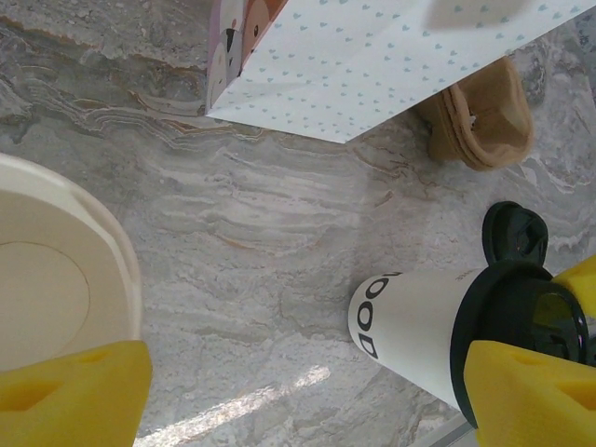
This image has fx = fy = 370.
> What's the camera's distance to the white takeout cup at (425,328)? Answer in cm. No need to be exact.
Around 20 cm
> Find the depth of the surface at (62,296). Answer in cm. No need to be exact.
Around 18 cm
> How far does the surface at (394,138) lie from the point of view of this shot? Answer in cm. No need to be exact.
Around 33 cm
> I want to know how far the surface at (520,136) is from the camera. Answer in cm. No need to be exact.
Around 33 cm
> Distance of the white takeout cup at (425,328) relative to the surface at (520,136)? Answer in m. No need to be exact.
Around 0.23 m
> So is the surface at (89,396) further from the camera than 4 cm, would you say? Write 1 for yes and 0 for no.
1
